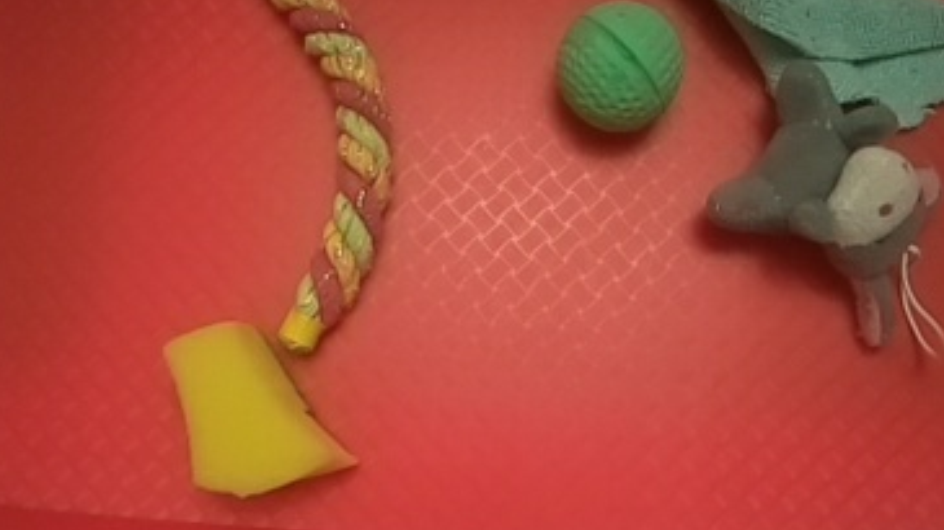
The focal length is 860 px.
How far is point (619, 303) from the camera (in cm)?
28.7
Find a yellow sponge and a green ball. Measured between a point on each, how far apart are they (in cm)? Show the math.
Yellow sponge: at (252, 412), depth ~ 25.8 cm
Green ball: at (619, 68), depth ~ 26.2 cm
Difference in the image plane ~ 15.4 cm
Depth difference = 26.2 - 25.8 = 0.4 cm
Distance = sqrt(difference in the image plane**2 + depth difference**2) = sqrt(15.4**2 + 0.4**2) = 15.4 cm
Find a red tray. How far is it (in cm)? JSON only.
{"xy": [503, 479], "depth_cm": 28.3}
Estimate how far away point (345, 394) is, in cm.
28.5
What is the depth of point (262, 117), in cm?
29.4
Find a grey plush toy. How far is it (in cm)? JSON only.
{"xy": [826, 190], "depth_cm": 25.8}
